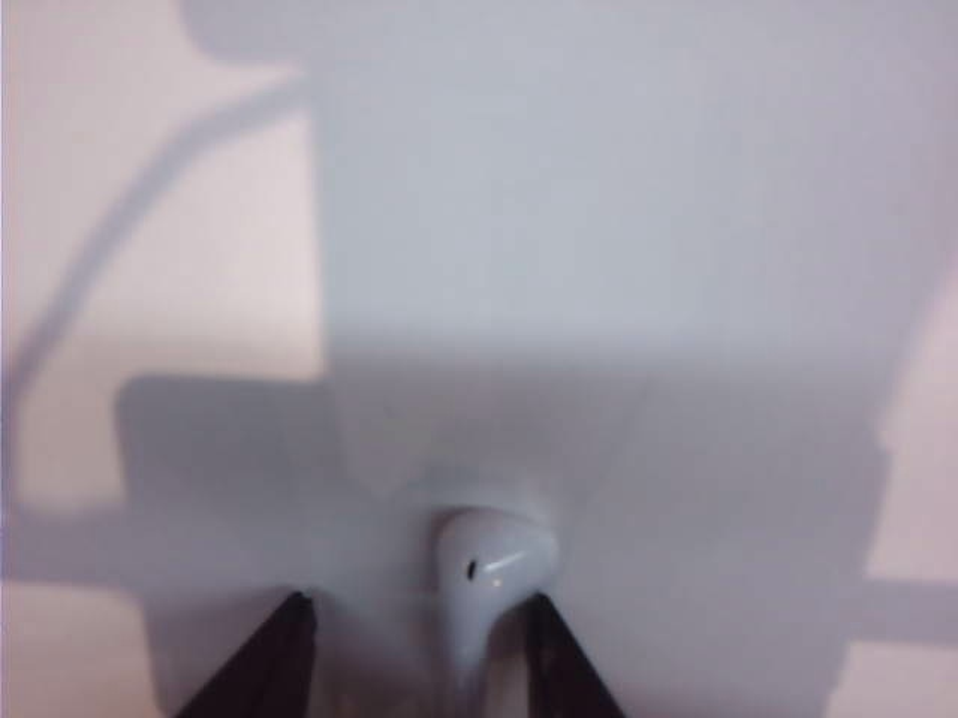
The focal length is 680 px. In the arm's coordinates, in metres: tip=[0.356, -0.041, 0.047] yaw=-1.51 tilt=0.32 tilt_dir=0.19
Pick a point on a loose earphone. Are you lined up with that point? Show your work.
Loose earphone: at (488, 578)
Spot straight below the gripper: (424, 621)
Gap right in the image ≈ 0.009 m
Gap up in the image ≈ 0.009 m
Image right, in the arm's axes = (cos(yaw), sin(yaw)) = (cos(-1.51), sin(-1.51)) = (0.061, -0.998)
Image up, in the arm's axes = (-sin(yaw), cos(yaw)) = (0.998, 0.061)
Move = gap right · image right + gap up · image up = 0.009 · (0.061, -0.998) + 0.009 · (0.998, 0.061) = (0.010, -0.008) m
Goal = tip + move = (0.356, -0.041) + (0.010, -0.008) = (0.366, -0.049) m
Length of the move = √(0.010² + (-0.008)²) = 0.013 m
Lined up (within 0.02 m)? 0.013 < 0.02, so yes
